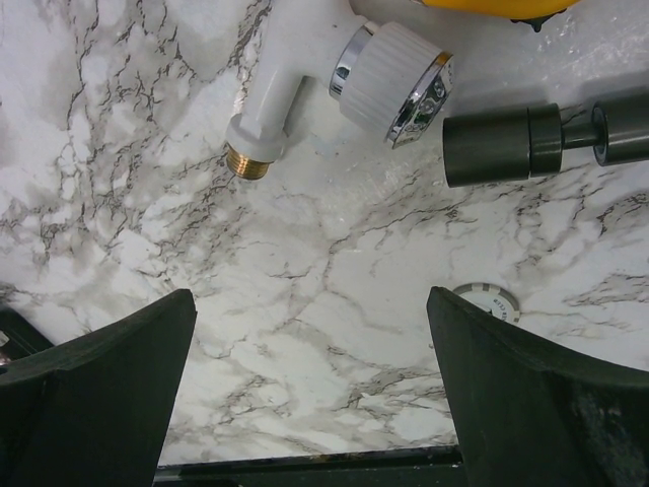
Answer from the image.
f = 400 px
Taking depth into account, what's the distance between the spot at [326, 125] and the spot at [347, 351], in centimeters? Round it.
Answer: 16
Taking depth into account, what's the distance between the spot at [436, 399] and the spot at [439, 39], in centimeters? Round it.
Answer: 23
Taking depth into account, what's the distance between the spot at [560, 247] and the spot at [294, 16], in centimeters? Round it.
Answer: 15
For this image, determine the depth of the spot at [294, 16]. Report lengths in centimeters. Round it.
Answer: 14
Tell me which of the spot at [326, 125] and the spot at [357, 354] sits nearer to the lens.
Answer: spot at [326, 125]
